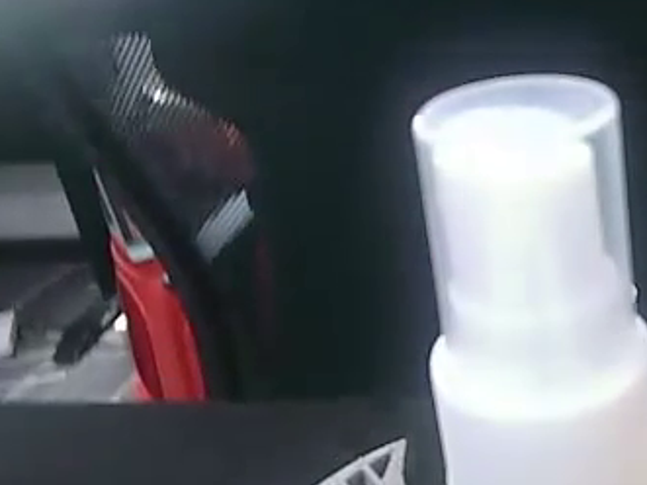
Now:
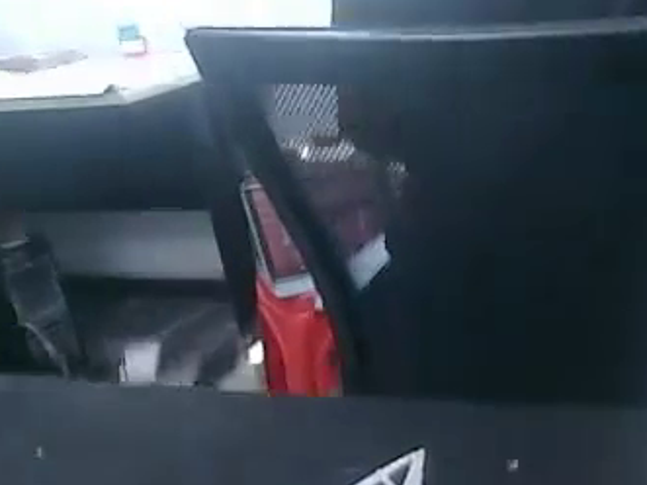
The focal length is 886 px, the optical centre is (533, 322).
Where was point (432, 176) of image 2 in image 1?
[270, 140]
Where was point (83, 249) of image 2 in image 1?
out of view
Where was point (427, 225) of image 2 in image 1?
[269, 193]
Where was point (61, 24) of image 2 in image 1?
out of view
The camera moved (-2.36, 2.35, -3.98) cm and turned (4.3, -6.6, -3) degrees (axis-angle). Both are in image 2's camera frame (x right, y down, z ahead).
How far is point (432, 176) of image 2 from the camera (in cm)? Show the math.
In image 1: (270, 140)
Lens distortion: small
Without the rotation = (270, 140) rotated by (-4.3, 6.6, 3) degrees = (388, 202)
Shift in x = 388 - 432 = -44 px
Pixels from centre = 388 - 533 = -145 px
Depth = (focal length * move right - pixels from centre * move ahead) / shift = (886 * (-2.36) - (-145) * (-3.98)) / (-44) = (-2090.96 - 577.1) / (-44) = -2668.06 / (-44) = 60.6 cm
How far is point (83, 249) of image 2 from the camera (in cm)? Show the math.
In image 1: out of view, so can't triangulate
Depth: about 227.6 cm
